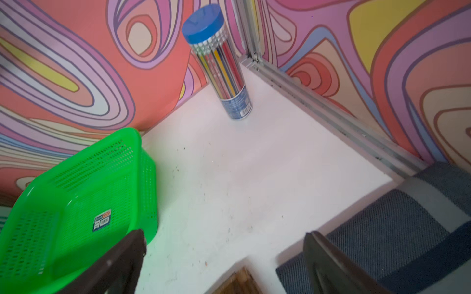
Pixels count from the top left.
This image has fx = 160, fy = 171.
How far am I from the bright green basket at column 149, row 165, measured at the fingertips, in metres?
roughly 0.352 metres
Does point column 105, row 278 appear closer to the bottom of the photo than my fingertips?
yes
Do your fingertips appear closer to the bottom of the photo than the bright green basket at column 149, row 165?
yes
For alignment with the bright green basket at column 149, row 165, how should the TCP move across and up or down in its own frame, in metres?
0.191 metres left / 0.124 metres down
